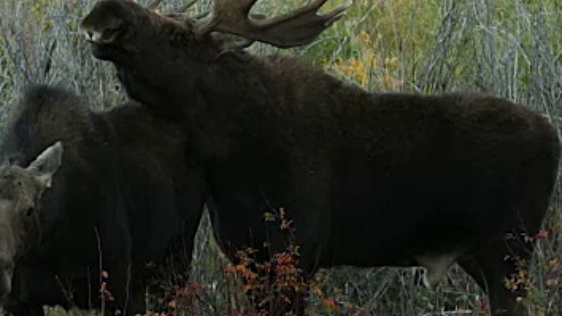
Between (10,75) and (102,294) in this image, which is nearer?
(102,294)

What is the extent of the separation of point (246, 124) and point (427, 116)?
0.90 metres

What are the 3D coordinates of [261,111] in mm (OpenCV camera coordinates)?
(-93, -215, 15133)

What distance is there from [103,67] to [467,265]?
361cm

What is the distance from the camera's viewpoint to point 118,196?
47.4ft

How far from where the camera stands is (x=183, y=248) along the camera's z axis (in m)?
15.2

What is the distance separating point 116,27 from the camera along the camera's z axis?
14696mm

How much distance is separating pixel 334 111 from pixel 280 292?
138 cm

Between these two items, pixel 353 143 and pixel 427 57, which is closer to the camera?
pixel 353 143

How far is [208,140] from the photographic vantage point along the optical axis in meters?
15.1

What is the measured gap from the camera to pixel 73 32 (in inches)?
740

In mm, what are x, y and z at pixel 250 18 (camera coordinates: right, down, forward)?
(-152, -687, 15895)

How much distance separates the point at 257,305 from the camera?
14.1 meters

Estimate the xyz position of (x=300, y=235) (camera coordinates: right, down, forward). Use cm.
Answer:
(9, 36, 1482)

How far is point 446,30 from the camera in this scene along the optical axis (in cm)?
1999

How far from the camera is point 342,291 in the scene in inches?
707

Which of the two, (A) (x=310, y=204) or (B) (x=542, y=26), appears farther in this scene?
(B) (x=542, y=26)

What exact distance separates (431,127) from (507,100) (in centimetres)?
47

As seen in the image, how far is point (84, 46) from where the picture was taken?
18.5m

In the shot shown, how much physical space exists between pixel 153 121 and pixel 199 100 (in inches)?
9.3

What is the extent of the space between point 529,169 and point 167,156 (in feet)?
5.63
